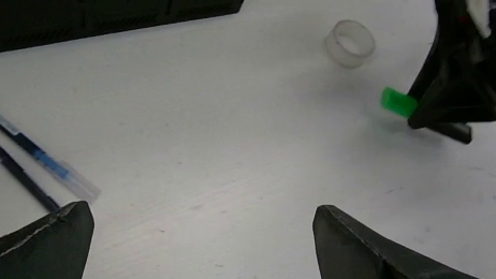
<question>How far into the scene is the purple pen @ (15, 167), counting from the camera? Roughly is fine.</question>
<answer>0.34 m</answer>
<question>Looking at the image, how far left or right of the fingertips is the purple pen @ (15, 167)? Roughly is fine.</question>
<answer>left by 0.16 m</answer>
<question>how far forward along the gripper's pointing direction is the blue pen @ (22, 140) relative to the finger tips
Roughly is fine.</question>
<answer>0.15 m</answer>
